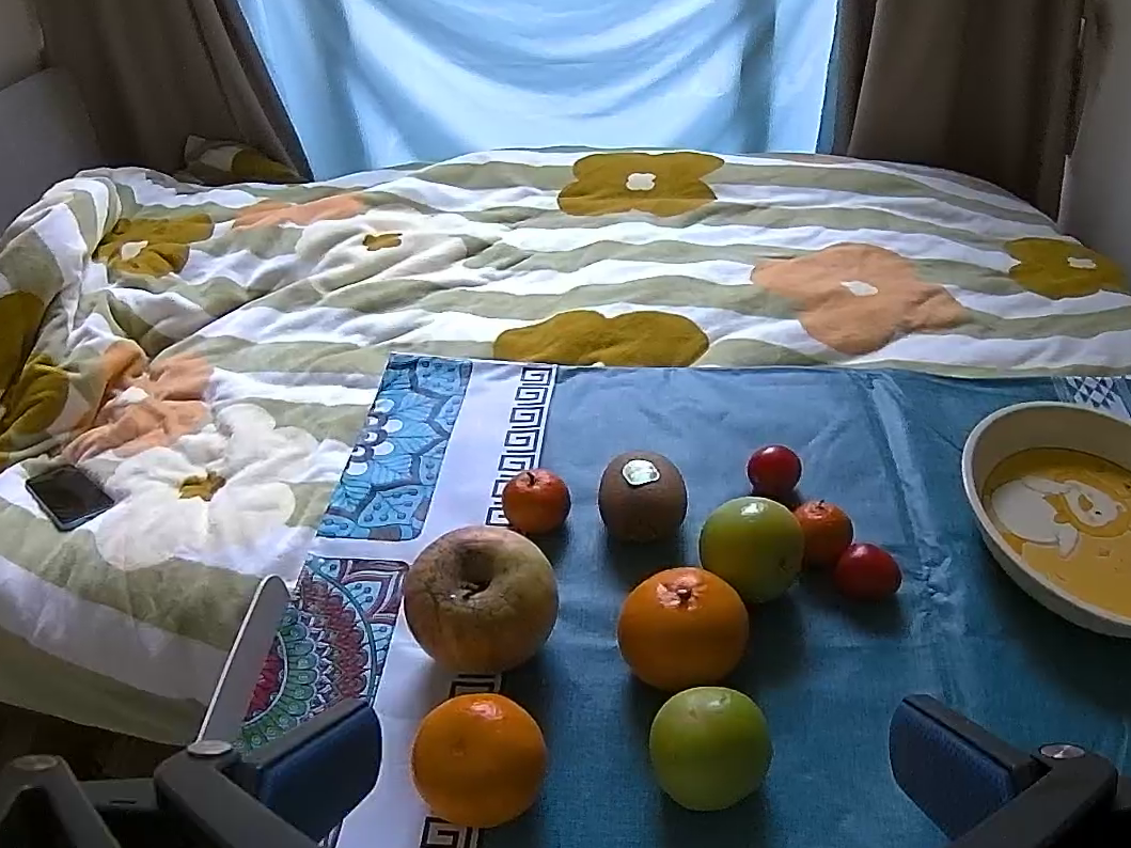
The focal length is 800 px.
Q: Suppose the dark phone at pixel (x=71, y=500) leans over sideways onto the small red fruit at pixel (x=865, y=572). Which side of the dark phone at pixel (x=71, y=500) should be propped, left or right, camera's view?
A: right
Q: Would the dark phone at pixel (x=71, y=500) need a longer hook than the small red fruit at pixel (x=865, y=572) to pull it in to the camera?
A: yes
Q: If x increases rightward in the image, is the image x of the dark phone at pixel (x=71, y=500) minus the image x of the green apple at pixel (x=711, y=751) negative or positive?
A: negative
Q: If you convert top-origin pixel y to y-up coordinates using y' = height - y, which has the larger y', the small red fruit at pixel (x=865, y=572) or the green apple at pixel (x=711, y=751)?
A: the small red fruit
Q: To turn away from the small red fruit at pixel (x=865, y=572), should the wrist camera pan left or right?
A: left
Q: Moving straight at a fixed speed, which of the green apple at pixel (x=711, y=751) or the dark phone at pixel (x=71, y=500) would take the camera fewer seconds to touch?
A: the green apple
